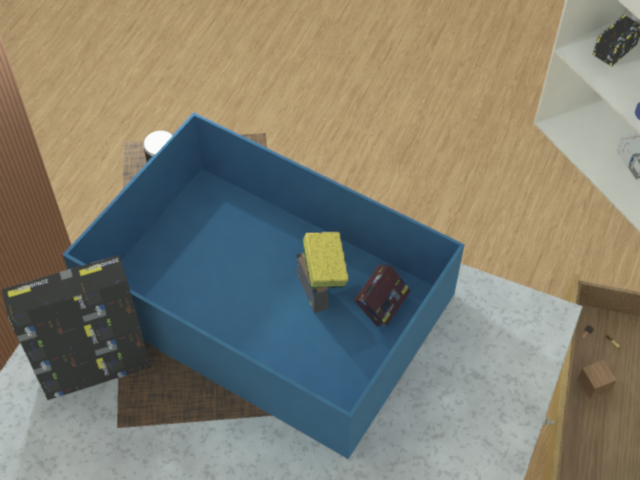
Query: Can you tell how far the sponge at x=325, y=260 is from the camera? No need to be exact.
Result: 6 feet
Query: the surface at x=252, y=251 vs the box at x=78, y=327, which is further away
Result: the surface at x=252, y=251
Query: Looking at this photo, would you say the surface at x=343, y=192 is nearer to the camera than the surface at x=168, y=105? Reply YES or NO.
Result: YES
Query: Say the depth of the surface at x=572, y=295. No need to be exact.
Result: 8 feet
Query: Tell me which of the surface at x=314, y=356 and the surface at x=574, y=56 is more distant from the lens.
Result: the surface at x=574, y=56
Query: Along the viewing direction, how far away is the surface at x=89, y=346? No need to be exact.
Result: 6 feet
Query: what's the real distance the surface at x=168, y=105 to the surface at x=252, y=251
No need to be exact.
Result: 4 feet
